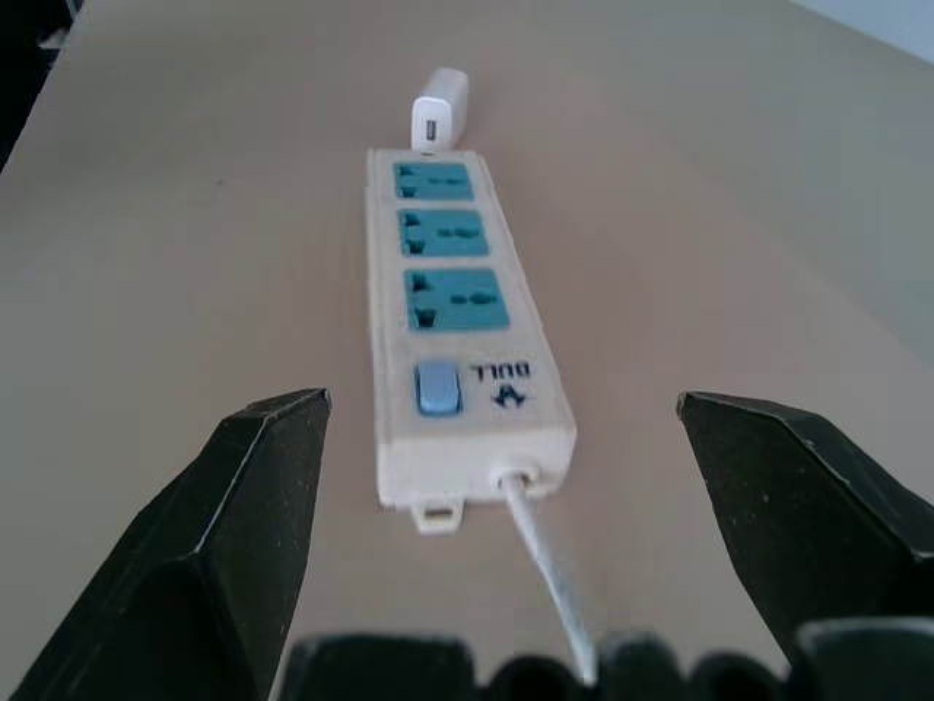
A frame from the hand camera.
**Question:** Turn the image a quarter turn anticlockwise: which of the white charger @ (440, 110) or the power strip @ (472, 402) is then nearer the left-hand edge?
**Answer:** the white charger

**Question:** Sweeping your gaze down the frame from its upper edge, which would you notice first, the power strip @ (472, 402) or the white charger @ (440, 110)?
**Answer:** the white charger

